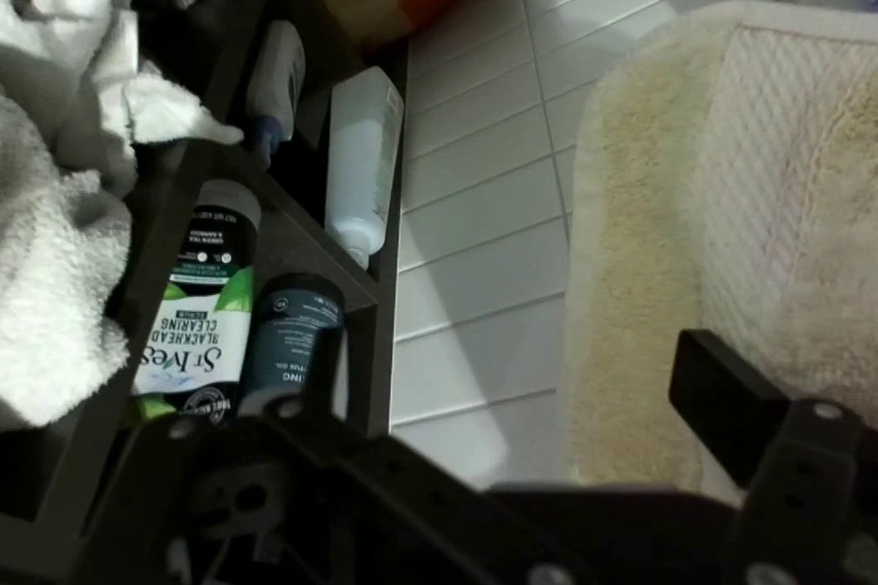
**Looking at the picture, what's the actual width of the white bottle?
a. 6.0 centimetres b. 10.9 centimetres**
a

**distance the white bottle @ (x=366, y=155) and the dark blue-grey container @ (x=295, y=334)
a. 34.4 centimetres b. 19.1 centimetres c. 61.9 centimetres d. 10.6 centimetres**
b

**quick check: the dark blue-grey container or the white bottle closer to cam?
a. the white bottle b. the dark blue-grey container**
b

